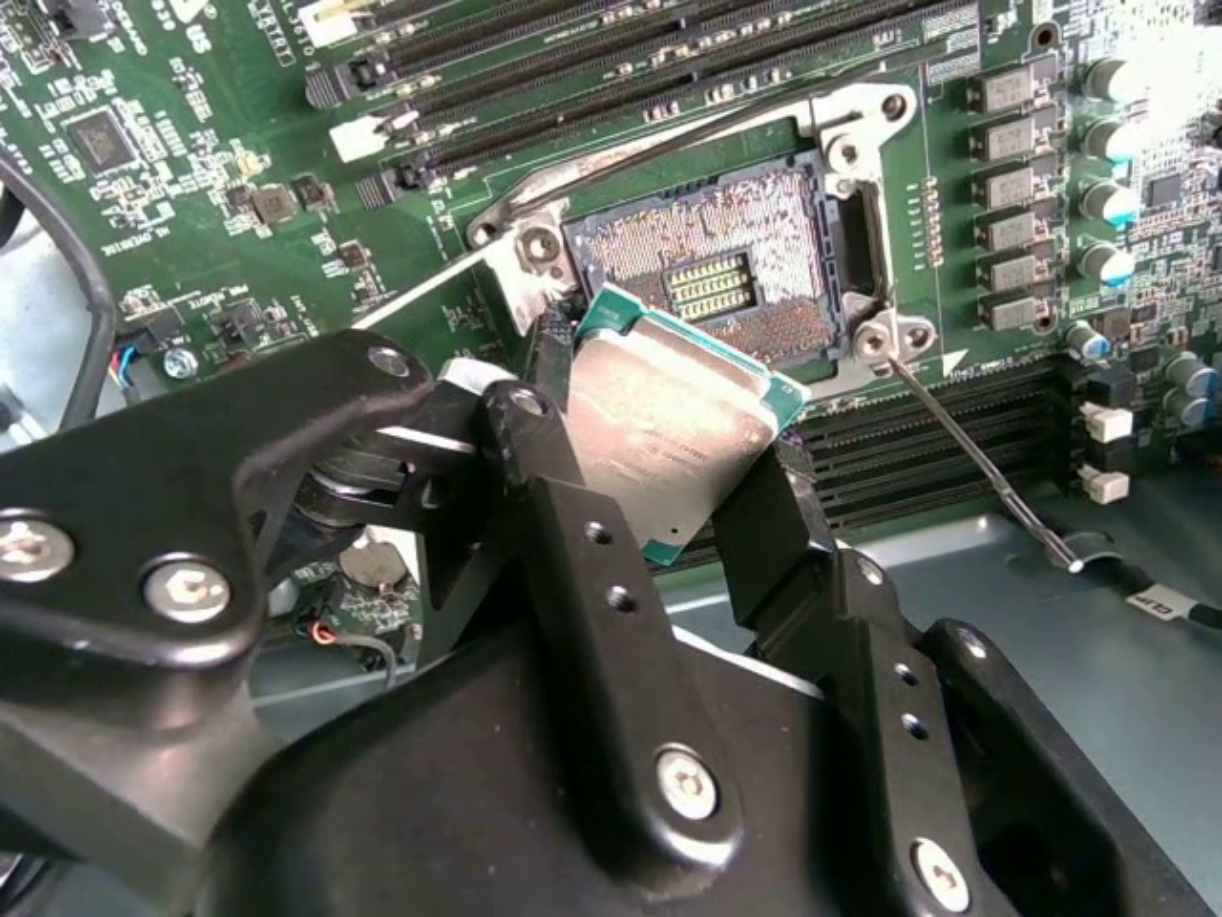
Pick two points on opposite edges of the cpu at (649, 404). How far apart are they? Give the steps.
Physical size ≈ 4.3 cm
Opposite edges: (576, 340), (738, 482)
Size in pixels = √((738 − 576)² + (482 − 340)²) = 215 px
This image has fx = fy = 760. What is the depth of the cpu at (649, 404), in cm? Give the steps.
Depth = focal length × physical size / size in pixels = 760 × 4.3 / 215 = 15.2 cm
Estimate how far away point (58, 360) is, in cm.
20.8
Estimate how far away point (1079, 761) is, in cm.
9.4
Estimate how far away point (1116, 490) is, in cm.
19.4
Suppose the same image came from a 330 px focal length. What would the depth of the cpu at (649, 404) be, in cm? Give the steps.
Depth = focal length × physical size / size in pixels = 330 × 4.3 / 215 = 6.6 cm
